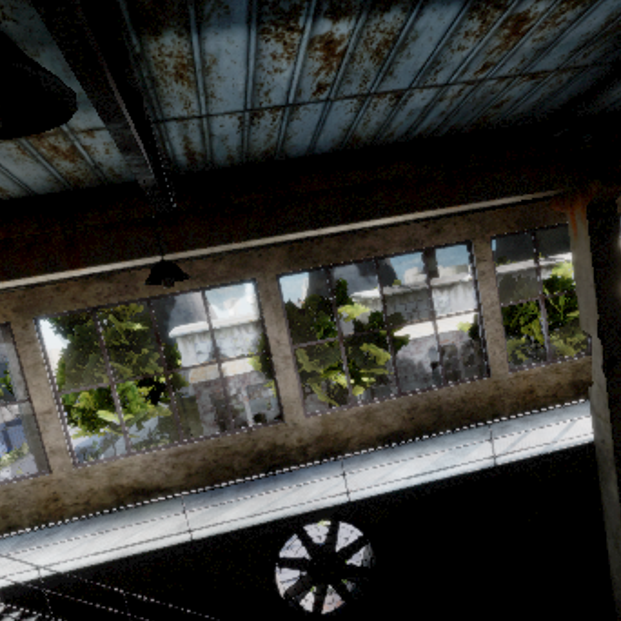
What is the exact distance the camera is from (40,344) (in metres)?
10.1

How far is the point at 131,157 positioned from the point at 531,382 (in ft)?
28.8

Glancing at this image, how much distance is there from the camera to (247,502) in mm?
9031

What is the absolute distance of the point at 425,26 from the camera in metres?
6.94

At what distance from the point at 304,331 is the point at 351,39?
1874cm

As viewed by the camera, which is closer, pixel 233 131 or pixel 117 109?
pixel 117 109

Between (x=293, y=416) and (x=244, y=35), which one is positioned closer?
(x=244, y=35)

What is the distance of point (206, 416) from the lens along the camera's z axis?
31303mm

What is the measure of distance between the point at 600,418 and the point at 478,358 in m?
38.5

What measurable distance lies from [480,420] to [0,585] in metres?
8.38

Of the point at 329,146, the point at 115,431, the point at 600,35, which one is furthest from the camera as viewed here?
the point at 115,431

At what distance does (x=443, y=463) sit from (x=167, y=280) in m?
5.50

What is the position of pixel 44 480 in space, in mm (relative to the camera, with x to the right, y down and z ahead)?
(-4546, 2971, 9879)

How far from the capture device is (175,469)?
10.2 metres

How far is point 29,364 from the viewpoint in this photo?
9.96m

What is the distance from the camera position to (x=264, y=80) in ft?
24.7

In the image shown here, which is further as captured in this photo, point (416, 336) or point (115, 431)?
point (416, 336)

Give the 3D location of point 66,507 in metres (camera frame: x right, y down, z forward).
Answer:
(-4.23, 3.47, 9.90)

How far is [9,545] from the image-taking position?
9242mm

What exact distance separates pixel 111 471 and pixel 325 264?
5258 millimetres

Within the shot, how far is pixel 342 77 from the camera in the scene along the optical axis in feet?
25.7

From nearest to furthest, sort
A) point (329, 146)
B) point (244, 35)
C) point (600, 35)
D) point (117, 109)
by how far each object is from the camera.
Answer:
point (117, 109) → point (244, 35) → point (600, 35) → point (329, 146)

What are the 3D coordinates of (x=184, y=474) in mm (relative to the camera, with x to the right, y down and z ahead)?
(-2247, 2994, 10192)
